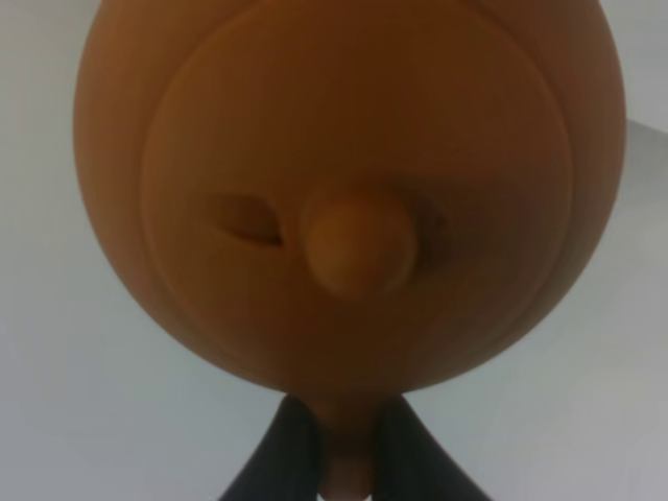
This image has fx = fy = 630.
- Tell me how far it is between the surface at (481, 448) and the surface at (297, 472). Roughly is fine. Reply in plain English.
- Estimated: 185mm.
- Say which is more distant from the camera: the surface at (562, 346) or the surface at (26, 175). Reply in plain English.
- The surface at (562, 346) is further away.
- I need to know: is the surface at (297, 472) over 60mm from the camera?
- yes
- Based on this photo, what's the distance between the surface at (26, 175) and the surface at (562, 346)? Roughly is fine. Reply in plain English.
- 202mm or so.
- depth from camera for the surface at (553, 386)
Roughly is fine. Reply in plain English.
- Approximately 250mm.
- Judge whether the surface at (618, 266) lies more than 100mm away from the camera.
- yes
